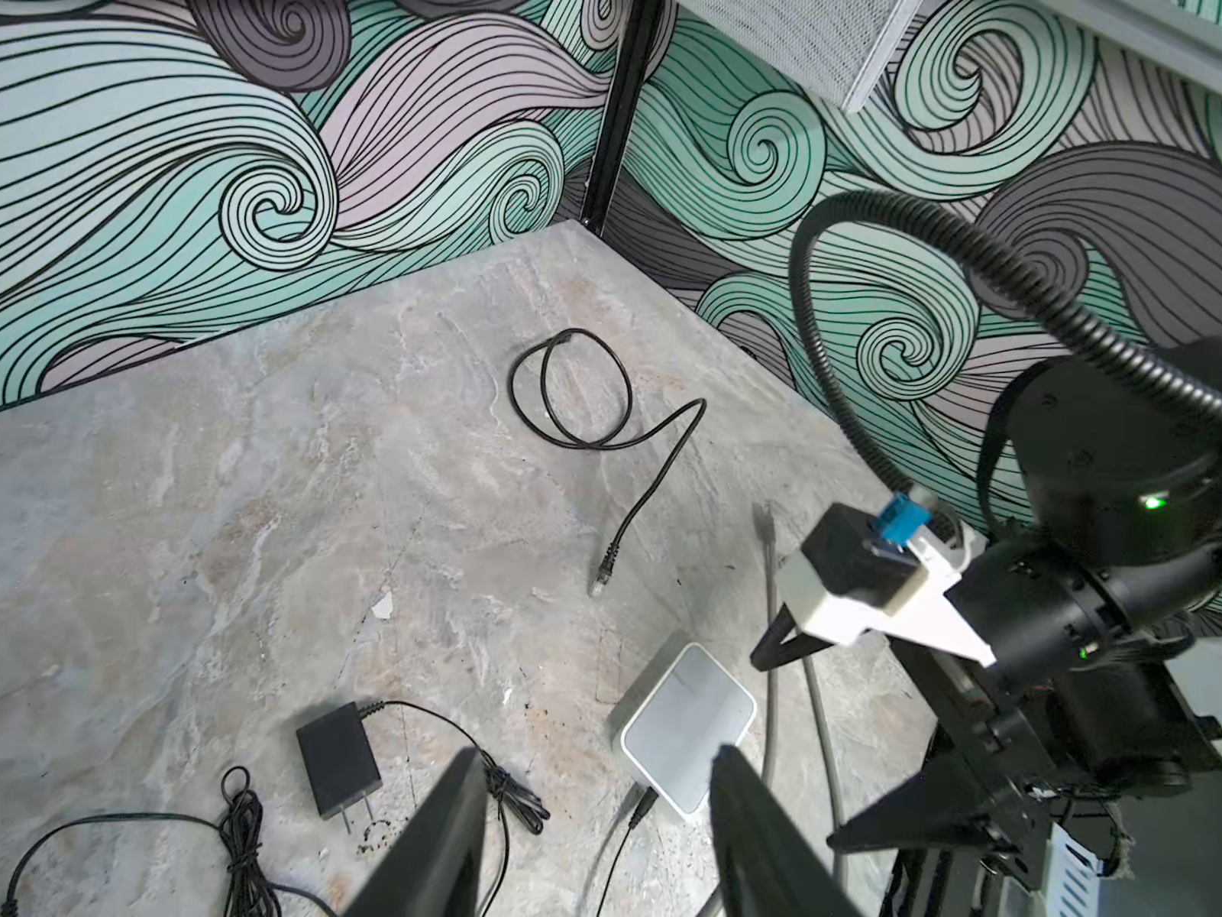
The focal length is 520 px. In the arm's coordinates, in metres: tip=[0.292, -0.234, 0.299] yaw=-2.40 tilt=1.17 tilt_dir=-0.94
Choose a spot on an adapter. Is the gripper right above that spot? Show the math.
Adapter: pixel (339, 759)
Where the gripper would land: (475, 881)
Gap right in the image ≈ -0.090 m
Gap up in the image ≈ 0.054 m
Image right, in the arm's axes = (cos(yaw), sin(yaw)) = (cos(-2.40), sin(-2.40)) = (-0.737, -0.675)
Image up, in the arm's axes = (-sin(yaw), cos(yaw)) = (0.675, -0.737)
Move = gap right × image right + gap up × image up = -0.090 × (-0.737, -0.675) + 0.054 × (0.675, -0.737) = (0.103, 0.021) m
Target = tip + move = (0.292, -0.234) + (0.103, 0.021) = (0.395, -0.213) m
Distance to move = √(0.103² + 0.021²) = 0.105 m
Lined up (within 0.02 m)? 0.105 ≥ 0.02, so no
